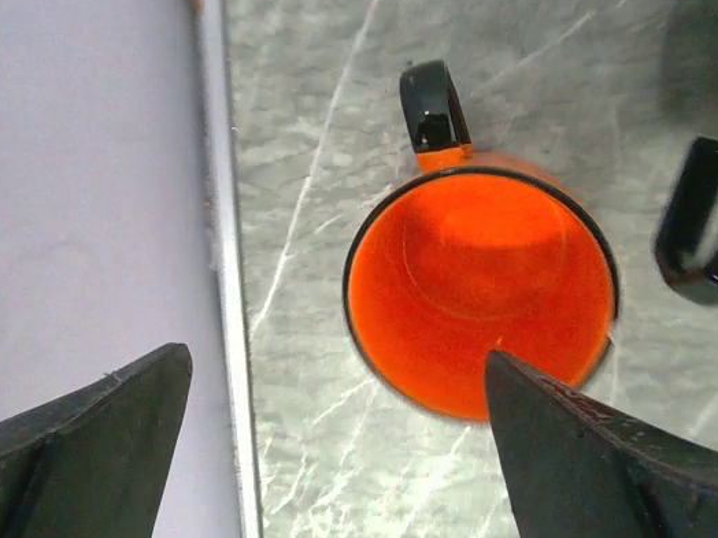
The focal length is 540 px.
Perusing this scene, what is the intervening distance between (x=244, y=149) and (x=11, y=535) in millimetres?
221

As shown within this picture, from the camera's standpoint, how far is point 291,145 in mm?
263

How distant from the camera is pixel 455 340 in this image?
23.8cm

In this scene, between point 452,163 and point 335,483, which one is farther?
point 335,483

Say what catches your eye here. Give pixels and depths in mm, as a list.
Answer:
- unloaded mug (478, 293): 253 mm

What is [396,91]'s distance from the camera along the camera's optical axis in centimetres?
24.3

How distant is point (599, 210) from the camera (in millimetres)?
237

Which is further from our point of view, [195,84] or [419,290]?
[195,84]

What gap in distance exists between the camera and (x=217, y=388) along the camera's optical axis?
33.1cm

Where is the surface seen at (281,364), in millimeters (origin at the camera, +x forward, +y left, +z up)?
(302, 44, -54)

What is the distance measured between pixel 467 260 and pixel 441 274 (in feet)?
0.045

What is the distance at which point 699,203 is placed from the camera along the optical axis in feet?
0.598

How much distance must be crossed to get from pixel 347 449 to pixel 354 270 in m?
0.165

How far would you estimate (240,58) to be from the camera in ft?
0.840

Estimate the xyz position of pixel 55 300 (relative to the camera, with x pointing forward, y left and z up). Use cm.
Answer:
(21.0, 12.2, -1.3)

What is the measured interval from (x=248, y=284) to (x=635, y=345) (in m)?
0.194

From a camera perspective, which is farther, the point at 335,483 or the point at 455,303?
the point at 335,483

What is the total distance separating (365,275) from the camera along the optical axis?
7.60 inches
